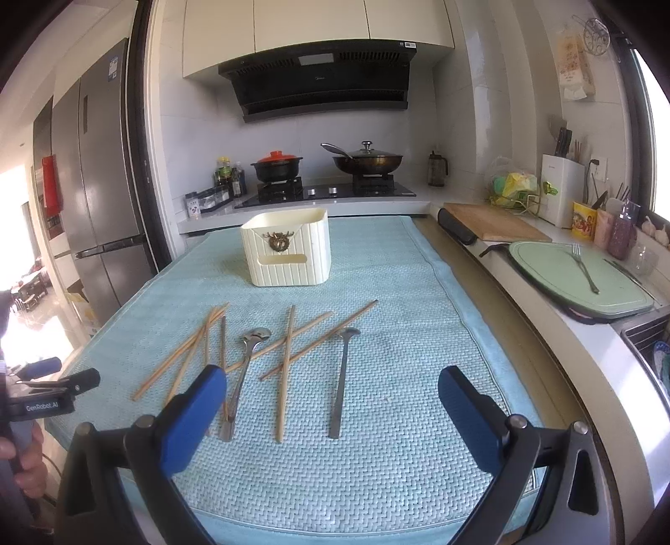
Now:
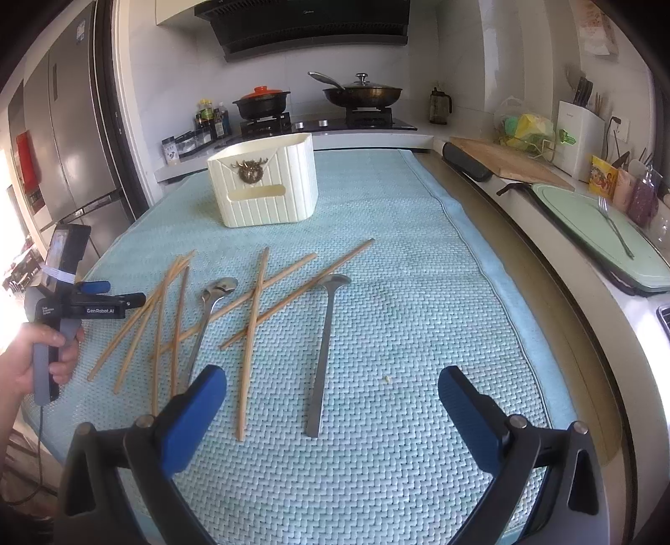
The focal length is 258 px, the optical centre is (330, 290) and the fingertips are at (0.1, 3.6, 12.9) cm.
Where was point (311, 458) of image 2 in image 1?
[333, 453]
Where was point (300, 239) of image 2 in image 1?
[319, 300]
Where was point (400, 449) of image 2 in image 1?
[398, 445]
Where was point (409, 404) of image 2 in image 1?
[403, 415]
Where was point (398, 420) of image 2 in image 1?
[396, 426]
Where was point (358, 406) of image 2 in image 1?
[367, 417]
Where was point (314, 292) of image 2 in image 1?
[332, 341]
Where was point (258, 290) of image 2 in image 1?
[289, 338]
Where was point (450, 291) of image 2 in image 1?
[436, 338]
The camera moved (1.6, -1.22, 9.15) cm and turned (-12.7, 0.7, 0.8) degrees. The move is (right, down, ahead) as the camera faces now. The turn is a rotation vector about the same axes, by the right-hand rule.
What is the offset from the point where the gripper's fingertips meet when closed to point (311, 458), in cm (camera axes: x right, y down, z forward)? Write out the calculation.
In image 1: (333, 453)
Lens distortion: significant, but it mostly cancels in the depth
With the camera's turn undone = (333, 453) rotated by (12.7, -0.7, -0.8) degrees = (331, 382)
Shift in y = 382 − 458 = -76 px
Pixels from centre = 382 − 290 = 92 px
Depth = (focal length × move down − pixels from centre × move ahead) / shift = (258 × (-1.22) − 92 × 9.15) / (-76) = (-314.76 − 841.8) / (-76) = -1156.56 / (-76) = 15.2 cm
Right of the camera ≈ -1.4 cm
Down from the camera ≈ 11.7 cm
Offset = (right, down, depth) − fingertips = (-1.4, 11.7, 15.2) − (0.1, 3.6, 12.9) = (-1.5, 8.1, 2.3) cm
Between the fingers? no
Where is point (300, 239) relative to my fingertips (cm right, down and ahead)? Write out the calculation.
In image 1: (319, 300)
Lens distortion: small
With the camera's turn undone = (319, 300) rotated by (12.7, -0.7, -0.8) degrees = (315, 242)
Shift in x = 315 − 300 = 15 px
Pixels from centre = 315 − 330 = -15 px
Depth = (focal length × move right − pixels from centre × move ahead) / shift = (258 × 1.6 − (-15) × 9.15) / 15 = (412.8 − (-137.25)) / 15 = 550.05 / 15 = 36.7 cm
Right of the camera ≈ -4.4 cm
Down from the camera ≈ -7.4 cm
Offset = (right, down, depth) − fingertips = (-4.4, -7.4, 36.7) − (0.1, 3.6, 12.9) = (-4.5, -11.0, 23.8) cm
Between the fingers? no
